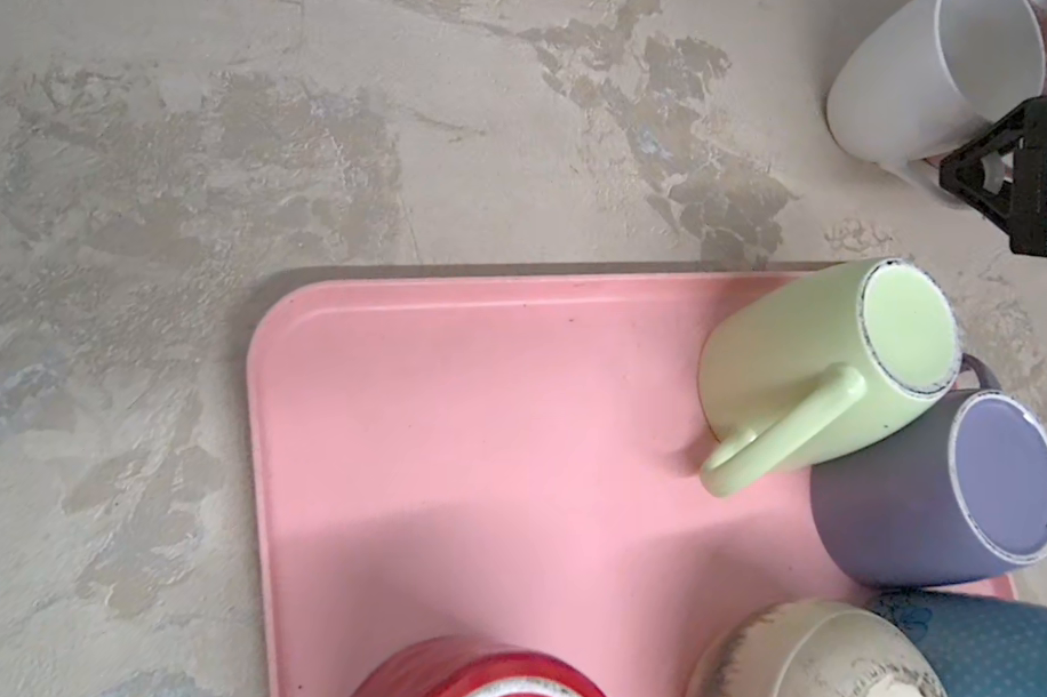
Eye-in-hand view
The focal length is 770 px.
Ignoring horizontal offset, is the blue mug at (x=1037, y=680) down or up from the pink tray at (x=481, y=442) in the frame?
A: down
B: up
A
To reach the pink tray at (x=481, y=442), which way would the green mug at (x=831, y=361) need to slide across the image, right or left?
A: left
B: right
A
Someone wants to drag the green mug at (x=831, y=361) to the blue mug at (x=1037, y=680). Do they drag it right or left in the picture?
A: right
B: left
A
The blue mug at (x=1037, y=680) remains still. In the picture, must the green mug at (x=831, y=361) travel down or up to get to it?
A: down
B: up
A
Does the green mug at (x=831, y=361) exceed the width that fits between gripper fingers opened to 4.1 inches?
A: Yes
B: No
B
